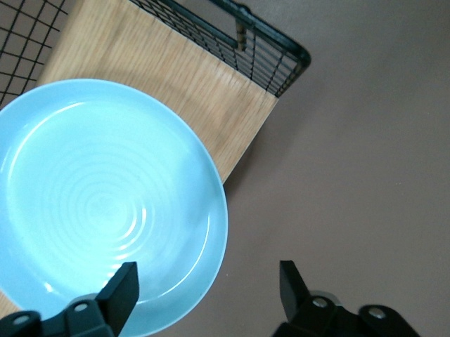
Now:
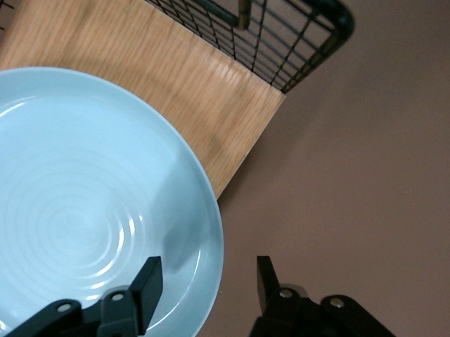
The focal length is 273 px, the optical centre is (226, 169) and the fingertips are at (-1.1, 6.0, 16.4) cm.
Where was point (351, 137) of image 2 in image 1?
[347, 134]
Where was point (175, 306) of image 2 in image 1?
[188, 273]
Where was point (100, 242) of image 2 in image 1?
[127, 220]
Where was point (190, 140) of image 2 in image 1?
[201, 135]
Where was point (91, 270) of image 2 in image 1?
[119, 243]
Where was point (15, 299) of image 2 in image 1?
[58, 267]
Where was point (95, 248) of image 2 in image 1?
[123, 225]
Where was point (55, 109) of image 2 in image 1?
[91, 111]
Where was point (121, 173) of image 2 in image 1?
[145, 163]
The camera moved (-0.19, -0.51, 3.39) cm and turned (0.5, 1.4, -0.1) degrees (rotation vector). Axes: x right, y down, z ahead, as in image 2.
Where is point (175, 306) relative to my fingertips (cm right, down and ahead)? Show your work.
In image 1: (188, 273)
Lens distortion: small
With the camera's turn undone = (188, 273) rotated by (-0.5, -1.4, 0.1) degrees = (181, 276)
Shift in y = 276 - 306 = -30 px
Pixels from centre = 276 - 169 = 107 px
Depth = (focal length × move down - pixels from centre × move ahead) / shift = (273 × (-0.51) - 107 × 3.39) / (-30) = (-139.23 - 362.73) / (-30) = -501.96 / (-30) = 16.7 cm
Right of the camera = (x - centre x) × depth / focal length = (175 - 226) × 16.7 / 273 = -3.1 cm
Down from the camera = (y - centre y) × depth / focal length = (306 - 169) × 16.7 / 273 = 8.4 cm
From the fingertips = (right, down, depth) - fingertips = (-3.1, 8.4, 16.7) - (-1.1, 6.0, 16.4) = (-2.0, 2.4, 0.3) cm
Between the fingers? no
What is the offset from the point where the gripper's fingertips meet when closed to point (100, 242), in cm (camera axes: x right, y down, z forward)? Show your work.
In image 1: (127, 220)
Lens distortion: small
With the camera's turn undone = (127, 220) rotated by (-0.5, -1.4, 0.1) degrees = (119, 223)
Shift in x = 119 - 100 = 19 px
Pixels from centre = 119 - 226 = -107 px
Depth = (focal length × move right - pixels from centre × move ahead) / shift = (273 × (-0.19) - (-107) × 3.39) / 19 = (-51.87 - (-362.73)) / 19 = 310.86 / 19 = 16.4 cm
Right of the camera = (x - centre x) × depth / focal length = (100 - 226) × 16.4 / 273 = -7.6 cm
Down from the camera = (y - centre y) × depth / focal length = (242 - 169) × 16.4 / 273 = 4.4 cm
From the fingertips = (right, down, depth) - fingertips = (-7.6, 4.4, 16.4) - (-1.1, 6.0, 16.4) = (-6.5, -1.6, 0.0) cm
Between the fingers? no
